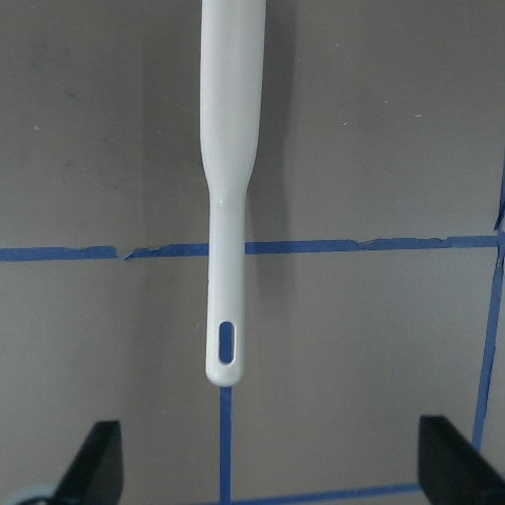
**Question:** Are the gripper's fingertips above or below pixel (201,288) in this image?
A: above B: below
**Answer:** B

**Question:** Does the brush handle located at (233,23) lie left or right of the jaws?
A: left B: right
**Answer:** A

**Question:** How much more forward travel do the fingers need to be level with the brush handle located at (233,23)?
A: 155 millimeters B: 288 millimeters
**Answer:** A

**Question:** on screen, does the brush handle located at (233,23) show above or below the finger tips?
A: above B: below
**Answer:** A

